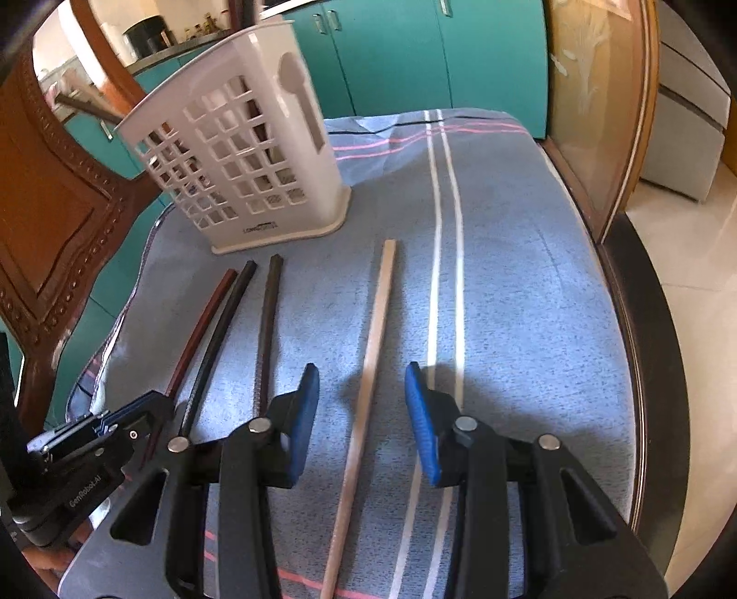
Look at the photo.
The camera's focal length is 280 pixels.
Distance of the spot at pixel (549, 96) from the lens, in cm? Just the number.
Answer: 77.7
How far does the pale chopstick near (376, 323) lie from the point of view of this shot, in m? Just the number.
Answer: 0.143
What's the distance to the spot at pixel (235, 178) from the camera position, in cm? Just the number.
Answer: 16.7
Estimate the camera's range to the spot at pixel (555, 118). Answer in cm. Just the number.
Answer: 79.3
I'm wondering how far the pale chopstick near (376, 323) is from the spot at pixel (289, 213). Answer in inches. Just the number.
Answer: 4.3
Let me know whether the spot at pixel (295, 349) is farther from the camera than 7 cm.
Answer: yes
